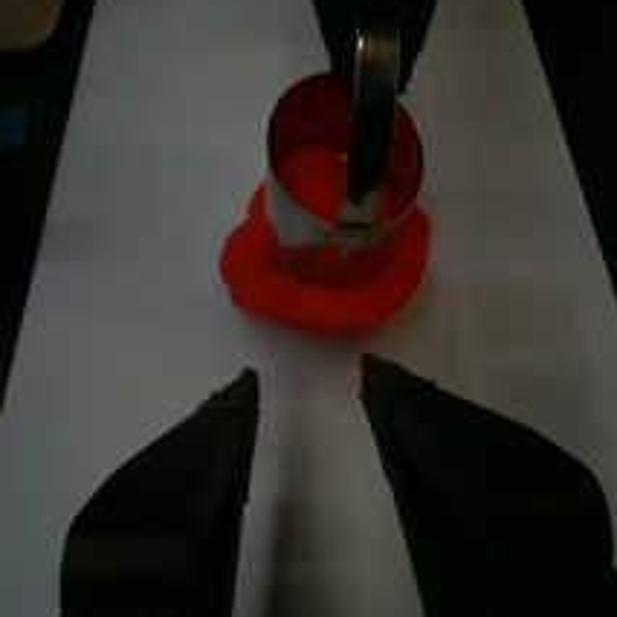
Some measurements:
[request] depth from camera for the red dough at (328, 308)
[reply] Maybe 0.173 m.
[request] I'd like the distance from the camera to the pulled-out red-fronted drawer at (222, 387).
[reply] The camera can't see the pulled-out red-fronted drawer from here.
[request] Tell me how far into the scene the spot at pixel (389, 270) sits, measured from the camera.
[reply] Roughly 0.179 m from the viewpoint.
